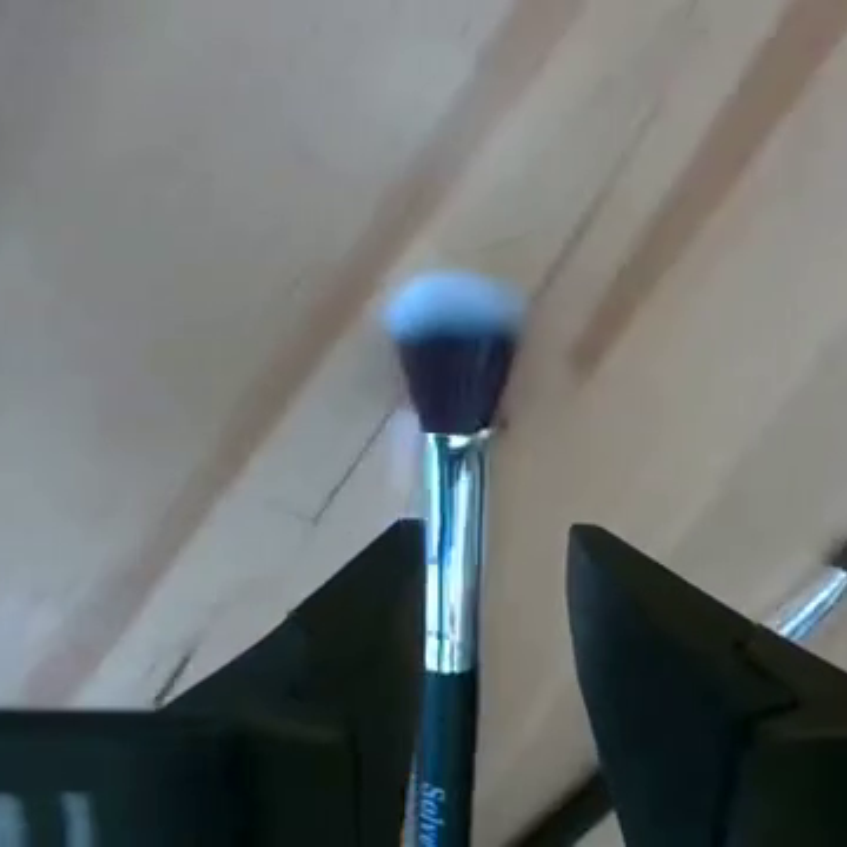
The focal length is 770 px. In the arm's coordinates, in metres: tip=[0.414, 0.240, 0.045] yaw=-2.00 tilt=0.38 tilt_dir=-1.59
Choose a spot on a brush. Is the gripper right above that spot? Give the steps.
Brush: pixel (455, 314)
Spot straight below the gripper: (461, 521)
Offset right in the image ≈ -0.003 m
Offset up in the image ≈ 0.035 m
Image right, in the arm's axes = (cos(yaw), sin(yaw)) = (cos(-2.00), sin(-2.00)) = (-0.416, -0.909)
Image up, in the arm's axes = (-sin(yaw), cos(yaw)) = (0.909, -0.416)
Move = offset right · image right + offset up · image up = -0.003 · (-0.416, -0.909) + 0.035 · (0.909, -0.416) = (0.033, -0.012) m
Target = tip + move = (0.414, 0.240) + (0.033, -0.012) = (0.447, 0.228) m
Length of the move = √(0.033² + (-0.012)²) = 0.035 m
Lined up (within 0.02 m)? 0.035 ≥ 0.02, so no
